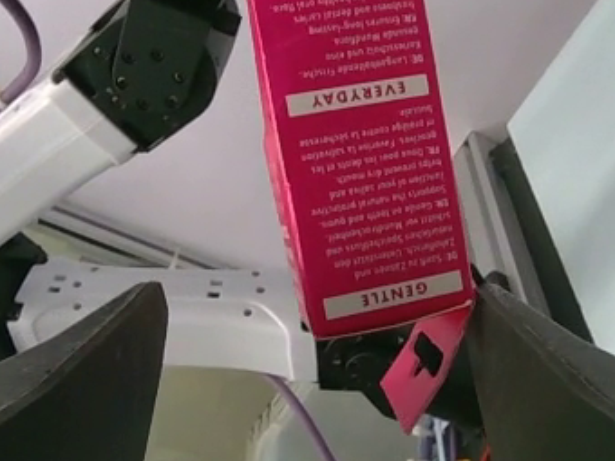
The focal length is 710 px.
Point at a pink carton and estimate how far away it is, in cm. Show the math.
Position in the image: (355, 125)
Edge pixels: (258, 60), (427, 31)
Size in the image = √((427 - 258)² + (60 - 31)²) = 171 px
Real size ≈ 3.2 cm
Depth = focal length · real size / size in the image = 710 · 3.2 / 171 = 13.3 cm
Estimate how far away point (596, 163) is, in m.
0.513
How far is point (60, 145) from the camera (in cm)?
35.0
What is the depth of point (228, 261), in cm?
85.2
